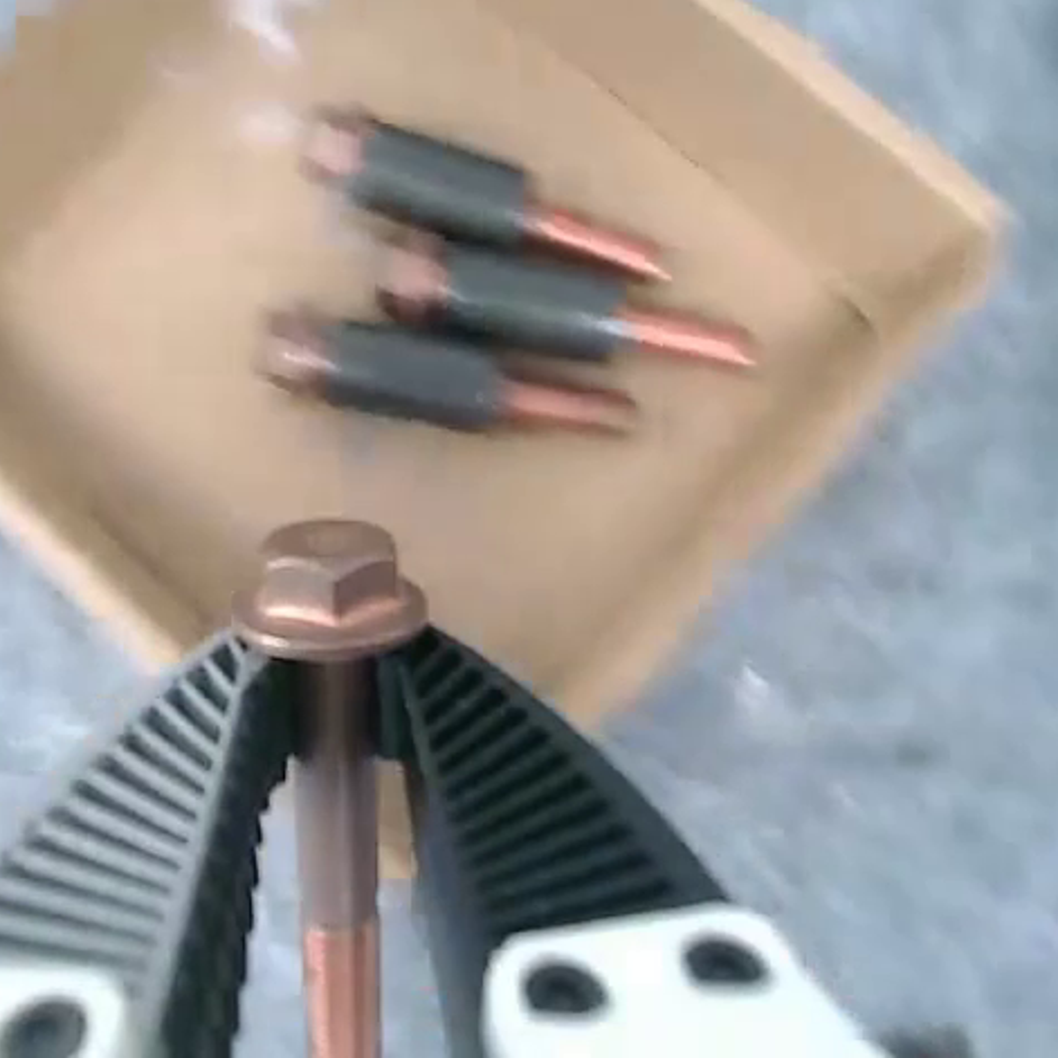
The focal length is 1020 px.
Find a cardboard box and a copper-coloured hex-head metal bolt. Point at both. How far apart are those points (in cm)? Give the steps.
Cardboard box: pixel (48, 284), depth ≈ 20.4 cm
Copper-coloured hex-head metal bolt: pixel (423, 180), depth ≈ 18.7 cm
Gap in the image plane ≈ 7.6 cm
Depth gap = 20.4 - 18.7 = 1.7 cm
Straight-line distance = √(gap in the image plane² + depth gap²) = √(7.6² + 1.7²) = 7.8 cm
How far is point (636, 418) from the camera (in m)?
0.197
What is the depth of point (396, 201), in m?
0.189
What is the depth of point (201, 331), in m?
0.203
